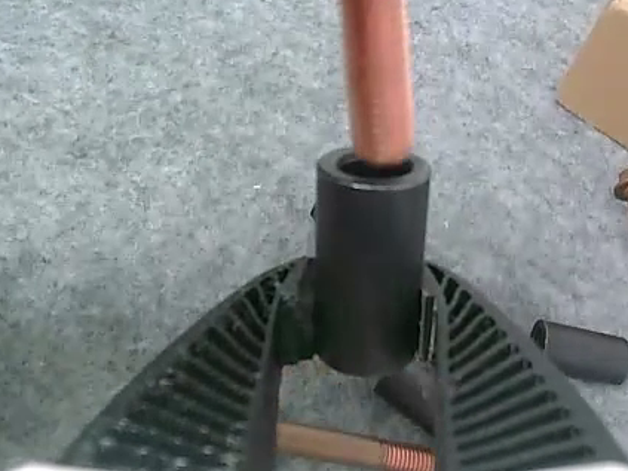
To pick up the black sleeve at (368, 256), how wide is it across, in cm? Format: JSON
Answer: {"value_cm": 2.0}
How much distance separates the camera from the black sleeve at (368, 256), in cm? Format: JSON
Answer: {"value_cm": 11.5}
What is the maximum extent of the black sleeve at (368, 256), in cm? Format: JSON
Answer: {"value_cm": 3.9}
